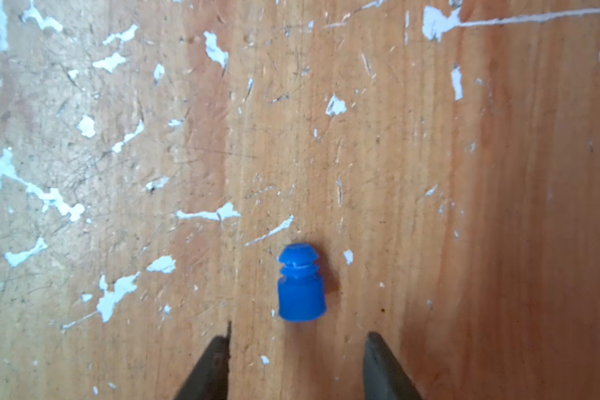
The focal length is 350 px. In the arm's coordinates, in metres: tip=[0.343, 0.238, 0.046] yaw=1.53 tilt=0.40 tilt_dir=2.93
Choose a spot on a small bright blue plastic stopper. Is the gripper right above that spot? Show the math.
Small bright blue plastic stopper: at (301, 283)
Where the gripper would land: (295, 314)
Gap right in the image ≈ 0.003 m
Gap up in the image ≈ 0.010 m
Image right, in the arm's axes = (cos(yaw), sin(yaw)) = (cos(1.53), sin(1.53)) = (0.041, 0.999)
Image up, in the arm's axes = (-sin(yaw), cos(yaw)) = (-0.999, 0.041)
Move = gap right · image right + gap up · image up = 0.003 · (0.041, 0.999) + 0.010 · (-0.999, 0.041) = (-0.010, 0.003) m
Target = tip + move = (0.343, 0.238) + (-0.010, 0.003) = (0.333, 0.241) m
Distance to move = √((-0.010)² + 0.003²) = 0.010 m
Lined up (within 0.02 m)? 0.010 < 0.02, so yes
